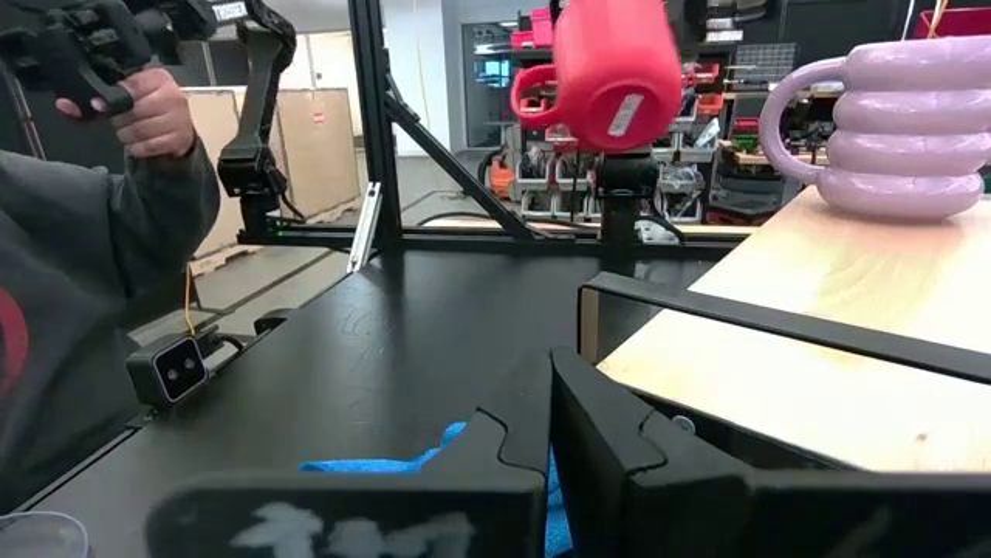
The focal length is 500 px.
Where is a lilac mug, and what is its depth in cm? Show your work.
Pixel: (909, 141)
Edge pixels: (875, 44), (875, 216)
Apparent size = 216 − 44 = 172 px
True size ≈ 10.5 cm
Depth = focal length × true size ÷ apparent size = 500 × 10.5 ÷ 172 = 30.5 cm
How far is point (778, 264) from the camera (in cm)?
27.2
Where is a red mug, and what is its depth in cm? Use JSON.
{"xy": [613, 70], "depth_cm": 32.4}
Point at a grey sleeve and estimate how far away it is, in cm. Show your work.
Pixel: (118, 225)
Edge pixels: (108, 173), (114, 291)
Apparent size = √((114 − 108)² + (291 − 173)²) = 118 px
True size ≈ 12.0 cm
Depth = focal length × true size ÷ apparent size = 500 × 12.0 ÷ 118 = 50.8 cm
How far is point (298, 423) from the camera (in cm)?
38.5
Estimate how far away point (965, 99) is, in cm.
28.0
